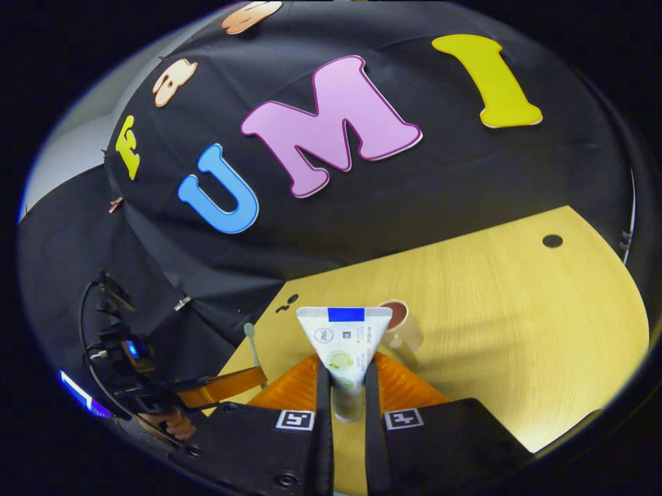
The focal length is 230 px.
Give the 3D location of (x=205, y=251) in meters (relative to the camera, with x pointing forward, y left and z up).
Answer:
(0.840, 0.538, -0.015)

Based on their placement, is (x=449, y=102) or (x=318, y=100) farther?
(x=318, y=100)

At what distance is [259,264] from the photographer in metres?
0.852

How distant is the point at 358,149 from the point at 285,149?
0.569 ft

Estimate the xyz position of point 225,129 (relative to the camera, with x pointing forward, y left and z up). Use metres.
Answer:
(0.461, 0.285, 0.355)

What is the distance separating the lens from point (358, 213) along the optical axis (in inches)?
22.44

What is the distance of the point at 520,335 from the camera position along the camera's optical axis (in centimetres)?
21.9

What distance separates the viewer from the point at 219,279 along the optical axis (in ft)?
3.064

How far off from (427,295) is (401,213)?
0.241m

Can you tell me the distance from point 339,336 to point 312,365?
1.16 inches

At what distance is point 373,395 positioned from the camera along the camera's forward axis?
3.18 inches

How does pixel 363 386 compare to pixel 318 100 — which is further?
pixel 318 100

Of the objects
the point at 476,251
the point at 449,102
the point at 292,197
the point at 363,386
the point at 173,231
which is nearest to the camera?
the point at 363,386

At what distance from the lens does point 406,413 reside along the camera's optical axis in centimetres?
5.9

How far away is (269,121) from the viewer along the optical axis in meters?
0.430

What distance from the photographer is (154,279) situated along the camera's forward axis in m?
0.813

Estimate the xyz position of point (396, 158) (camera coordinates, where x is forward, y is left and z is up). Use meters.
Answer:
(0.435, -0.141, 0.223)

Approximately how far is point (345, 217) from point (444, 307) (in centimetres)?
35.8

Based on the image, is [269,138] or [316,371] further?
[269,138]

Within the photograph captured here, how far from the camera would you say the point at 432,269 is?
49.9 cm

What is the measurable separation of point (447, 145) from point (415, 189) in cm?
14.4

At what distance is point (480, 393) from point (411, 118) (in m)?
0.561

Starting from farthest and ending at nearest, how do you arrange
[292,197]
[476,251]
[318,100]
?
[292,197], [476,251], [318,100]
